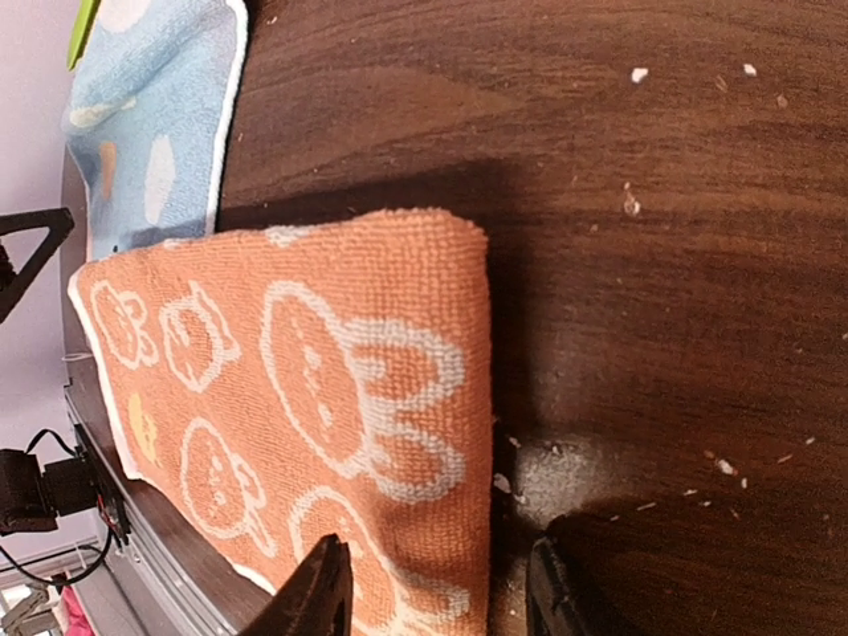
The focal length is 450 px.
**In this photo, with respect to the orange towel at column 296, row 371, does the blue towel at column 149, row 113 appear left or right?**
Left

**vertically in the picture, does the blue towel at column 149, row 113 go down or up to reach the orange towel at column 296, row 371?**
Down

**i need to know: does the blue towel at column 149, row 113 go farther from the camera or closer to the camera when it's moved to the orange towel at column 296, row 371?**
Closer

